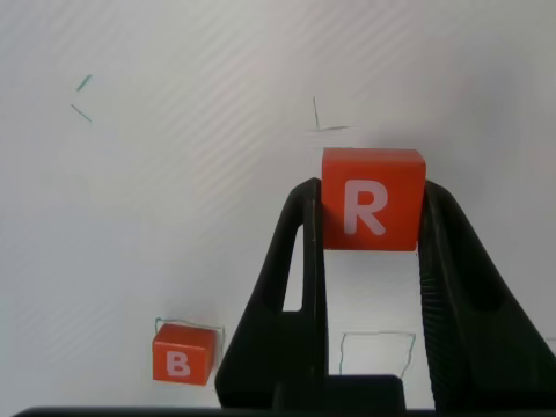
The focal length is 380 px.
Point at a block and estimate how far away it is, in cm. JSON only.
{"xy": [371, 177], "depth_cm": 10.8}
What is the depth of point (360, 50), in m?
0.16
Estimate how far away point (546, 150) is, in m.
0.18
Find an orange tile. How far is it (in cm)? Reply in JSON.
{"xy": [183, 345], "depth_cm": 20.4}
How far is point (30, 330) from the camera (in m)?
0.22
